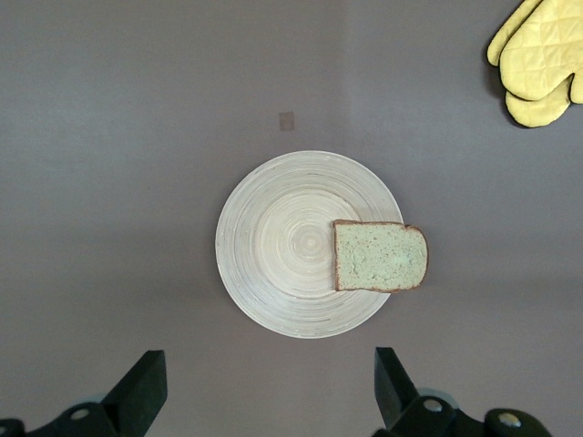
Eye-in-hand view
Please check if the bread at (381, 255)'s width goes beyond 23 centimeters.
no
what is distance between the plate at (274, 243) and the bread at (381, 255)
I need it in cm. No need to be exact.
17 centimeters
